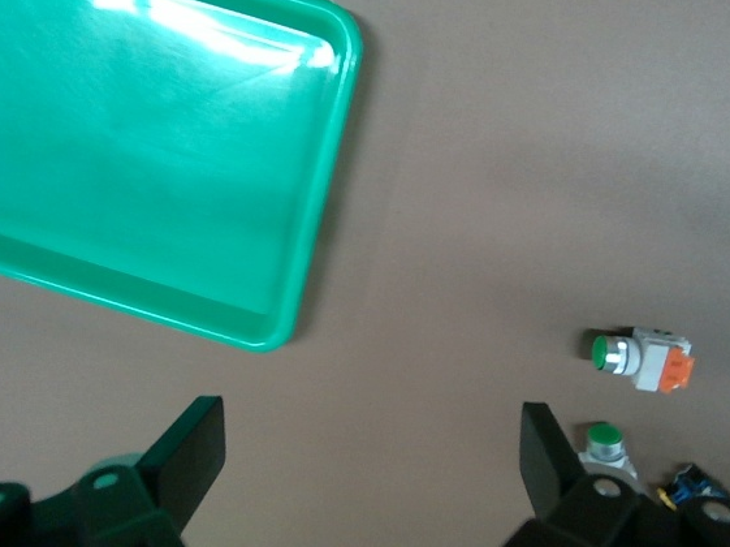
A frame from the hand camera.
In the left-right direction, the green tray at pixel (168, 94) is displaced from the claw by 15.8 cm left.
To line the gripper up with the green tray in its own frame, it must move 14.8 cm up.
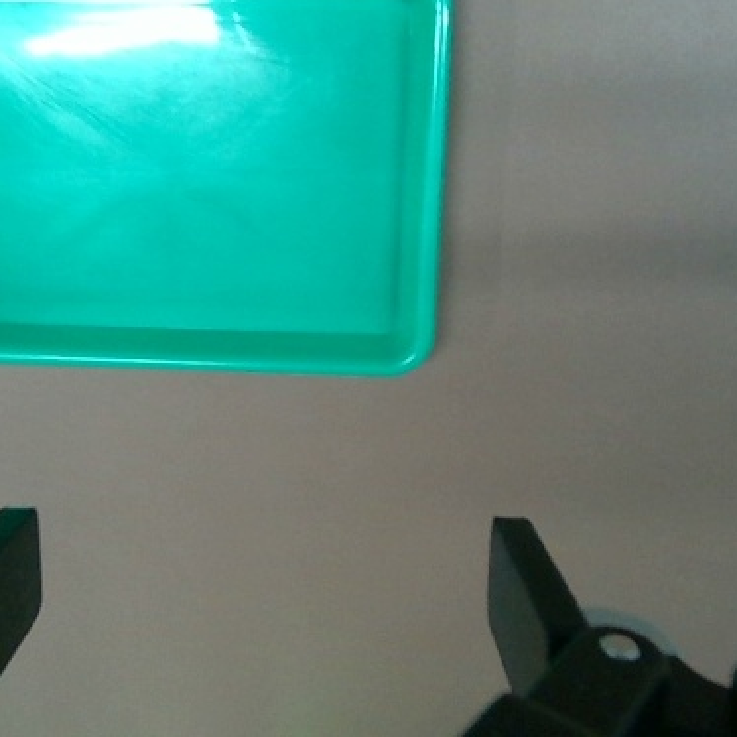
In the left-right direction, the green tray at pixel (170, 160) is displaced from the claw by 8.1 cm left.
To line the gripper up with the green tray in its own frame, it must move 10.5 cm up.
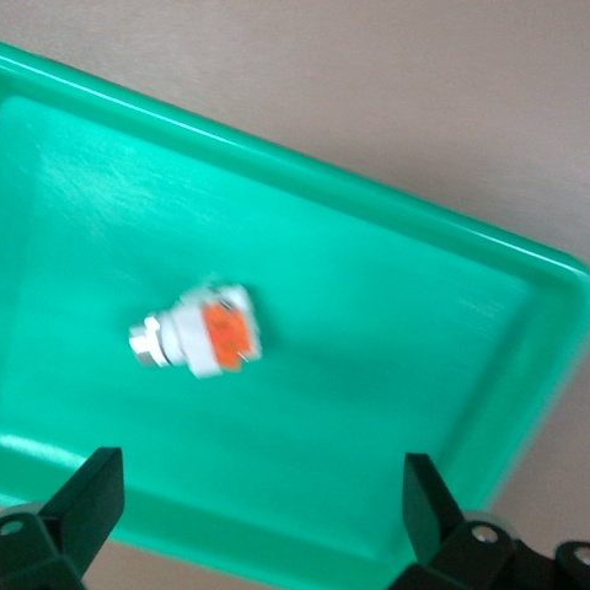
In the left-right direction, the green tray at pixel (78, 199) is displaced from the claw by 10.3 cm left.
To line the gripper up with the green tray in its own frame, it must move 10.7 cm up.
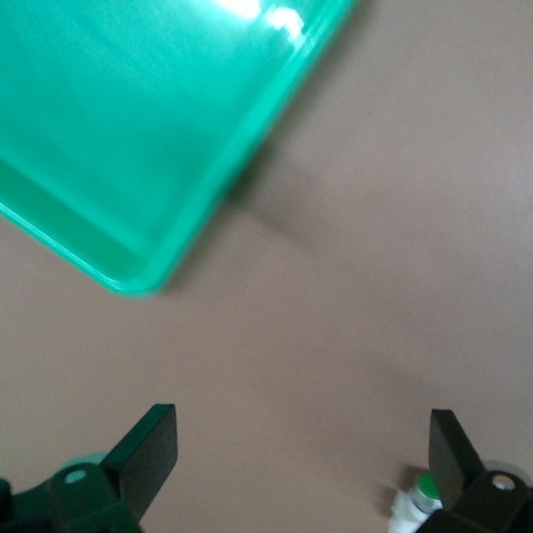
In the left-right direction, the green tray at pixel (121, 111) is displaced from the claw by 12.0 cm left.
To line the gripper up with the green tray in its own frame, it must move 15.2 cm up.
